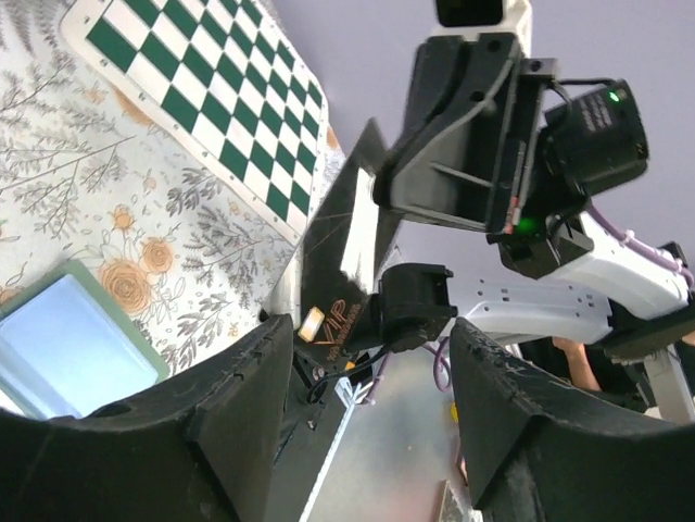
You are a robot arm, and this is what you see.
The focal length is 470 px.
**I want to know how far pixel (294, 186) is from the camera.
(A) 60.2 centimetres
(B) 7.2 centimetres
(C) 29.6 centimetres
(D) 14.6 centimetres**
(A) 60.2 centimetres

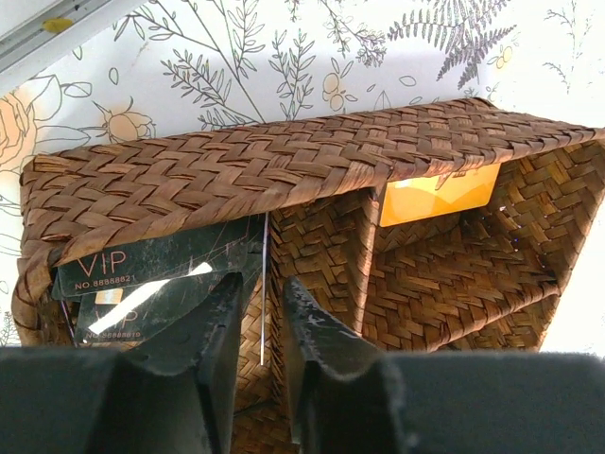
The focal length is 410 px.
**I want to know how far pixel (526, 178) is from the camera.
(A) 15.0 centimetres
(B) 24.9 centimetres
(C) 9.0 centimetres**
(B) 24.9 centimetres

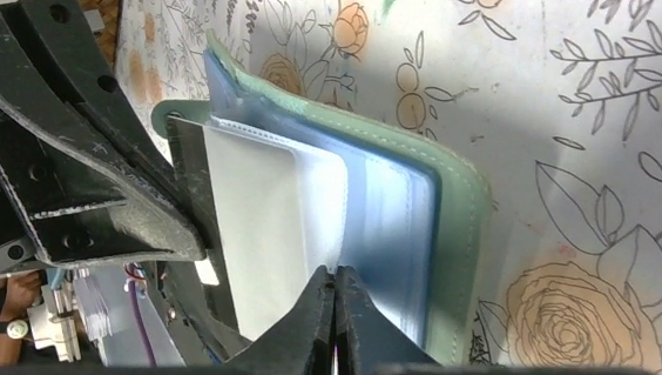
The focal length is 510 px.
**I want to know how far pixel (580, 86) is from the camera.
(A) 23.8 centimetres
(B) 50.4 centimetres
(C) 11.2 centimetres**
(C) 11.2 centimetres

